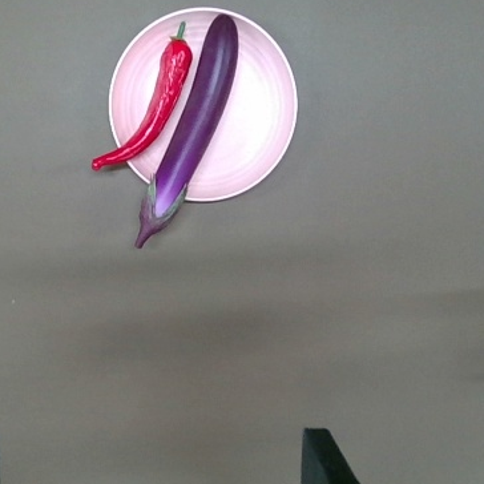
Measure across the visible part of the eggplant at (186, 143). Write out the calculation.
Real span ≈ 22.8 cm
Endpoints: (152, 234), (233, 23)
Apparent span = sqrt((233 - 152)^2 + (234 - 23)^2) = 226 px
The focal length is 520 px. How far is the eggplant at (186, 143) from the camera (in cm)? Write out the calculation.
Depth = focal length * real span / apparent span = 520 * 22.8 / 226 = 52.5 cm
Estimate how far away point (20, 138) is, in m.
0.572
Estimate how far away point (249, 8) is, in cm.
54.5
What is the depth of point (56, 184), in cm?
58.0
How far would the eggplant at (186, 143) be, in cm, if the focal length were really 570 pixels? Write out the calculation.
Depth = focal length * real span / apparent span = 570 * 22.8 / 226 = 57.5 cm
